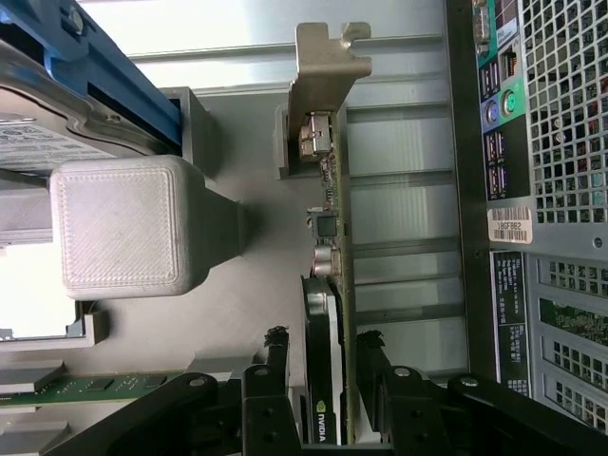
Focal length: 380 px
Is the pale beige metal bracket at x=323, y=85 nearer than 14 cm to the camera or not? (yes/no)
yes
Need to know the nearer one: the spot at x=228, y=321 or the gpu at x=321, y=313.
the gpu at x=321, y=313
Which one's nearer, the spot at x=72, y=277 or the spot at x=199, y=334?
the spot at x=72, y=277
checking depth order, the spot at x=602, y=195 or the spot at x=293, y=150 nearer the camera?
the spot at x=602, y=195
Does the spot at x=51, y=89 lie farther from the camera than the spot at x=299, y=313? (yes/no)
no
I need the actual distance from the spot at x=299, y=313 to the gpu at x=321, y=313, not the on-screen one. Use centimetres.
about 7.6 cm
